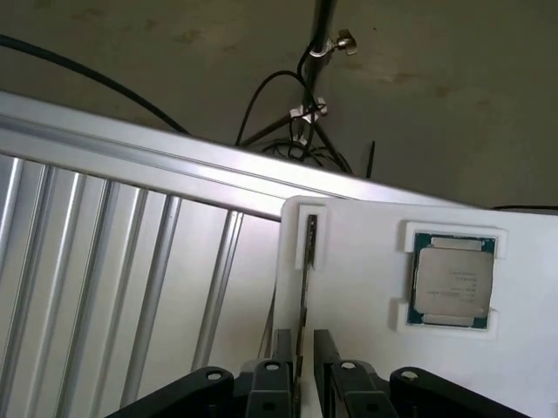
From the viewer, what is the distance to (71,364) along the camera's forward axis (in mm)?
218

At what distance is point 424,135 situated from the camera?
41.32 inches

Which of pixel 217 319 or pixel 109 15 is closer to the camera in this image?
pixel 217 319

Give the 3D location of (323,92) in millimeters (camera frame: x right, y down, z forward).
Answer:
(137, -369, 1051)

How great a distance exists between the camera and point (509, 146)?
3.448ft

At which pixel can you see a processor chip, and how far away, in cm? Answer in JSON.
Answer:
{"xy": [453, 280], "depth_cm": 19.1}

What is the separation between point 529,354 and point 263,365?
0.609 ft

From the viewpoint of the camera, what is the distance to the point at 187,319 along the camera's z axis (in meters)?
0.22

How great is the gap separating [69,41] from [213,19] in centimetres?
45.2

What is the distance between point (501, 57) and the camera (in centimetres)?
105.5

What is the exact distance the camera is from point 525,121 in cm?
105.3

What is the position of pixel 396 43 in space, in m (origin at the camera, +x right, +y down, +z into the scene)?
(0.365, -0.526, 1.052)

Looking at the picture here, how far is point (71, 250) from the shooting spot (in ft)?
0.71

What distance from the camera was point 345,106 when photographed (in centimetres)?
105.0

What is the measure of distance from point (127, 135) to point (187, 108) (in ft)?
2.96

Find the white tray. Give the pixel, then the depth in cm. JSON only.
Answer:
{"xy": [366, 348], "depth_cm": 20.5}

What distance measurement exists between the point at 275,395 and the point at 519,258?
7.27 inches

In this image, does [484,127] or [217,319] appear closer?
[217,319]

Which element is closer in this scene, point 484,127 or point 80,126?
point 80,126

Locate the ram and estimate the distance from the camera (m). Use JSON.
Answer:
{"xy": [310, 237], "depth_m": 0.186}
